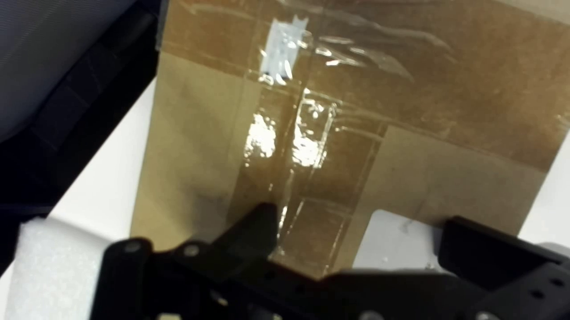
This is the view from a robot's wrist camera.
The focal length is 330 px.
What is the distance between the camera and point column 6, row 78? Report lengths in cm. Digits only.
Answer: 36.5
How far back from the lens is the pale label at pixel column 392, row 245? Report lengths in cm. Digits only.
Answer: 10.5
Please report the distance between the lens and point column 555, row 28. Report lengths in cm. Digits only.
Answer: 13.5
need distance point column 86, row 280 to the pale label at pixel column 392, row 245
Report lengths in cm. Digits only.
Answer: 20.5
